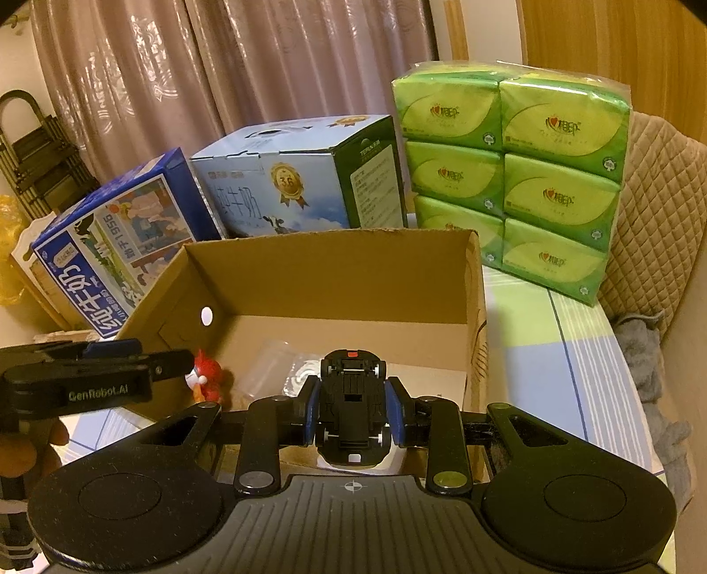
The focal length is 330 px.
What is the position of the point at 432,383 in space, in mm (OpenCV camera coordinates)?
(77, 75, 307)

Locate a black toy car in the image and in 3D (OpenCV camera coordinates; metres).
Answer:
[352, 411], at (0.000, 0.042, 0.126)

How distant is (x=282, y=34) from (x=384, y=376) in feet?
4.358

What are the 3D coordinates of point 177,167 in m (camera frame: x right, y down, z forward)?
(-0.223, -0.175, 0.351)

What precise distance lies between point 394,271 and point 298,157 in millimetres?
148

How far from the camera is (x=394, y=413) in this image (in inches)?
4.23

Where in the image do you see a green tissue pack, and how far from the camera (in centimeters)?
(513, 172), 29.7 centimeters

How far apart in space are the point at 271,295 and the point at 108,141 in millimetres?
1576

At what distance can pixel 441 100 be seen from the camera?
292 mm

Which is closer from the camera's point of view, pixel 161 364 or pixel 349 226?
pixel 161 364

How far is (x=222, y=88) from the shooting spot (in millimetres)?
971

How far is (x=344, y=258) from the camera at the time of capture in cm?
32.0

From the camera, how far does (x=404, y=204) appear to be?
41.1 centimetres

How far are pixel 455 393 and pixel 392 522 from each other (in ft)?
0.872

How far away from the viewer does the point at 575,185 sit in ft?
0.827

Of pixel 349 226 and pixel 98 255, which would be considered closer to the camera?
pixel 349 226

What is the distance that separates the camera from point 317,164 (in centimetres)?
29.6

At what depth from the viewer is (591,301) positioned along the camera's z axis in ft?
1.049

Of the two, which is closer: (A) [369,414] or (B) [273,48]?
(A) [369,414]
